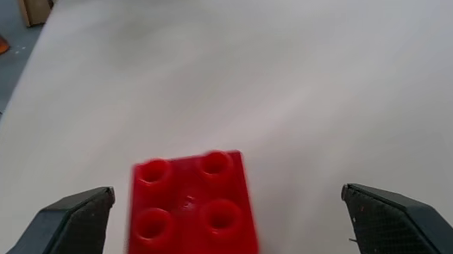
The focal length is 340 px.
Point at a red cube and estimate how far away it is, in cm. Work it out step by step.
Pixel: (193, 251)
Edge pixels: (128, 240), (254, 224)
Size in the image = √((254 − 128)² + (240 − 224)²) = 127 px
Physical size ≈ 3.5 cm
Distance = focal length × physical size / size in the image = 340 × 3.5 / 127 = 9.4 cm
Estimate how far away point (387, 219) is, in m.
0.079
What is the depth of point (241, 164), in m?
0.104
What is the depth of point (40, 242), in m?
0.065
